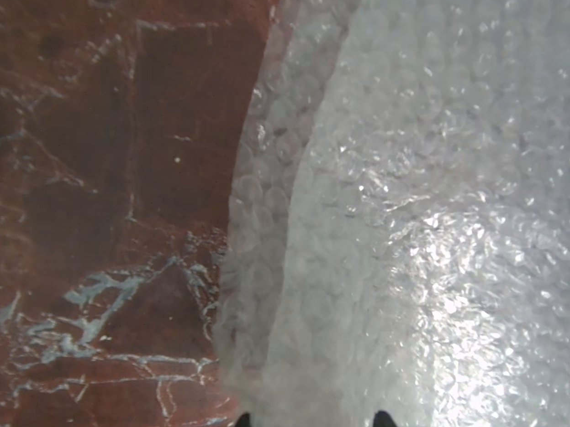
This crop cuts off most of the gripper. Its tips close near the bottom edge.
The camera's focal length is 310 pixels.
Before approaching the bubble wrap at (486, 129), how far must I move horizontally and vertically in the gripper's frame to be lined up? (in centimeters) Right by 5.9 centimeters, then up by 7.5 centimeters.
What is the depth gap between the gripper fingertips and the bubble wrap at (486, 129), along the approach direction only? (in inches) Approx. 1.9 inches.
